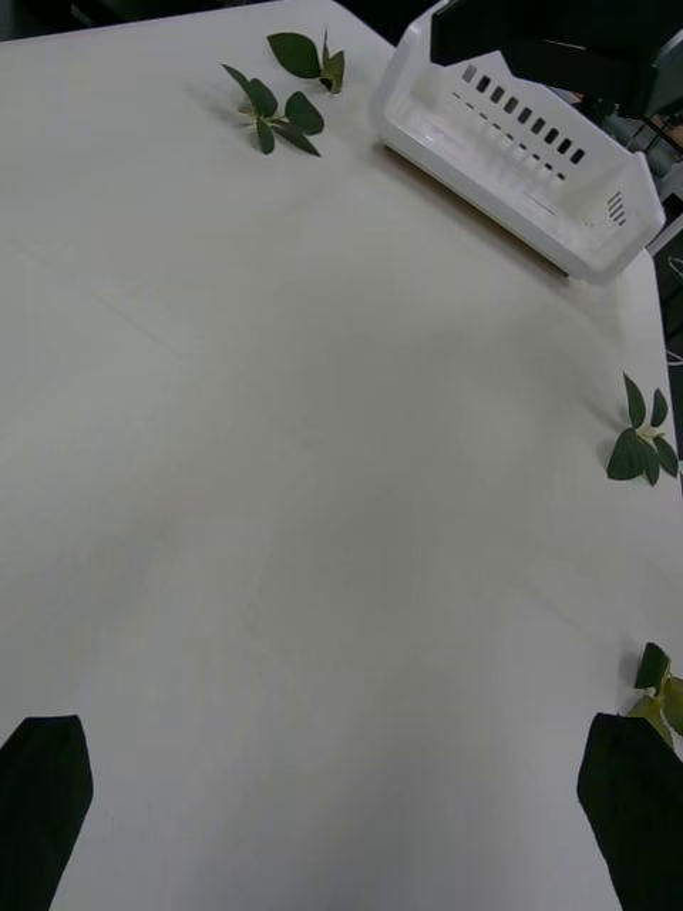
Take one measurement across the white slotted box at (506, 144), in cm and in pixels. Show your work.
True span ≈ 36.4 cm
Opposite edges: (389, 62), (646, 243)
Apparent span = √((646 - 389)² + (243 - 62)²) = 314 px
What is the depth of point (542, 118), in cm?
80.4
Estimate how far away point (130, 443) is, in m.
0.30
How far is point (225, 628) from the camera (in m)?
0.27
